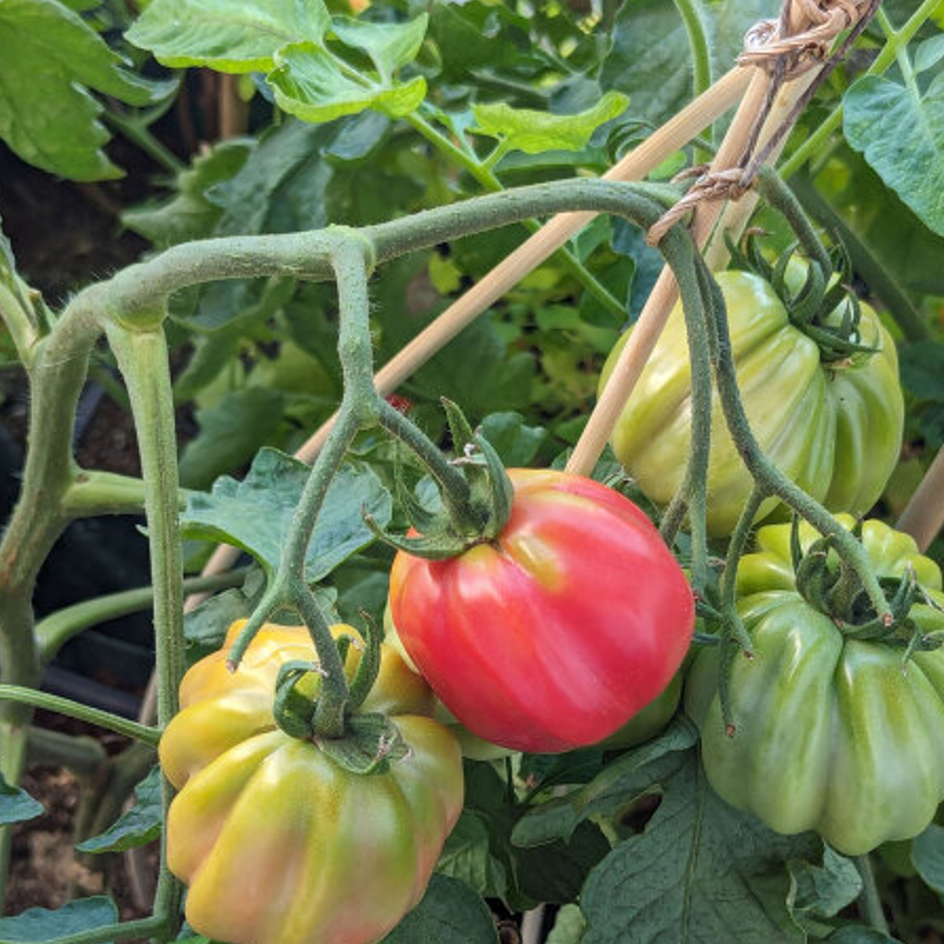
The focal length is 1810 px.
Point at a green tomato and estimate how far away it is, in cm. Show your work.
Location: (837, 704)
Opposite edges: (787, 527), (871, 848)
Apparent span = sqrt((871 - 787)**2 + (848 - 527)**2) = 332 px
True span ~ 8.7 cm
Depth = focal length * true span / apparent span = 1810 * 8.7 / 332 = 47.4 cm
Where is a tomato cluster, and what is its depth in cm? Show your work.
Location: (597, 664)
Opposite edges: (167, 854), (894, 532)
Apparent span = sqrt((894 - 167)**2 + (854 - 532)**2) = 795 px
True span ~ 19.9 cm
Depth = focal length * true span / apparent span = 1810 * 19.9 / 795 = 45.3 cm
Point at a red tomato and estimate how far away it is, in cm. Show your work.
Location: (548, 618)
Opposite edges: (418, 666), (679, 567)
Apparent span = sqrt((679 - 418)**2 + (666 - 567)**2) = 279 px
True span ~ 6.7 cm
Depth = focal length * true span / apparent span = 1810 * 6.7 / 279 = 43.5 cm
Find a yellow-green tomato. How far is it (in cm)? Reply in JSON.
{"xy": [300, 808], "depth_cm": 43.5}
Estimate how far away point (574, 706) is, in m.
0.43
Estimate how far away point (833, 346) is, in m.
0.52
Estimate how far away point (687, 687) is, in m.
0.50
